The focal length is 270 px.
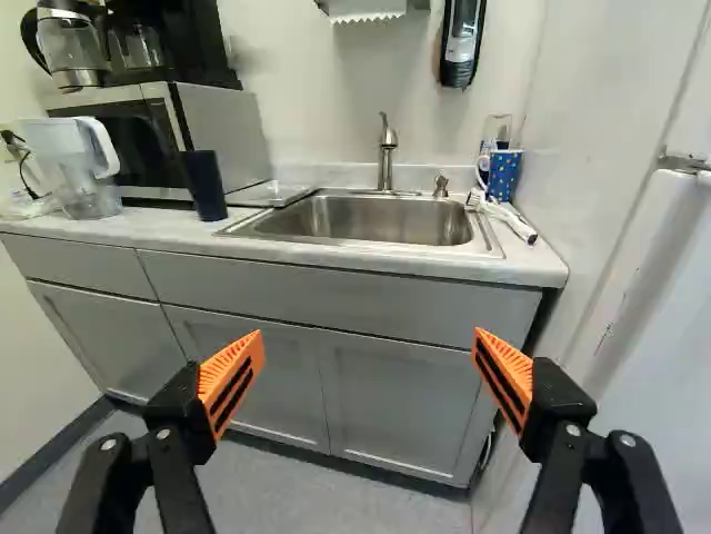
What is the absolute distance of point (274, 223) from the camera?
760 millimetres

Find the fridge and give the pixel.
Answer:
[667, 334]

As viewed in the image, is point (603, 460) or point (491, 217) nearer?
point (603, 460)

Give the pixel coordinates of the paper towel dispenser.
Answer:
(362, 10)

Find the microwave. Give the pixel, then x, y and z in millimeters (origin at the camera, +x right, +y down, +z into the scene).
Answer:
[154, 139], at (-588, -387, 728)

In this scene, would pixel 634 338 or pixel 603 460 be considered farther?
pixel 634 338

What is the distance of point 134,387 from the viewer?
1022 mm

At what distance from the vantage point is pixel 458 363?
581mm

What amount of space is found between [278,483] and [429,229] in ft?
3.286

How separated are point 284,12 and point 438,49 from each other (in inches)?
20.53

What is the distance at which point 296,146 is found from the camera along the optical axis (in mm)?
1054

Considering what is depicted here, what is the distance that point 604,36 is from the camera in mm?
393

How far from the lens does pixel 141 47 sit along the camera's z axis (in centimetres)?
73.8

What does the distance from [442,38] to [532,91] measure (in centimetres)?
30.0

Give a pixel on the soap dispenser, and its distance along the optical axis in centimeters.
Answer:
(461,45), 72.2 centimeters

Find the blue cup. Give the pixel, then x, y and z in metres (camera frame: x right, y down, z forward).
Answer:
[504, 176], at (0.408, -0.300, 0.778)

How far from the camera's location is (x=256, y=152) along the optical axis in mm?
980

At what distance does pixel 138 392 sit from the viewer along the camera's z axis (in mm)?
1035

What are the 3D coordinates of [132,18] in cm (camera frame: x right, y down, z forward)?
(-63.5, -70.7, 68.0)

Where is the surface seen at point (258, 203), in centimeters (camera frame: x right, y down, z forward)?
(-33.0, -23.1, 81.1)

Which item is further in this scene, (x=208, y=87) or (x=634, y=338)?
(x=208, y=87)

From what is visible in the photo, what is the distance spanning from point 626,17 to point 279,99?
99.1 centimetres
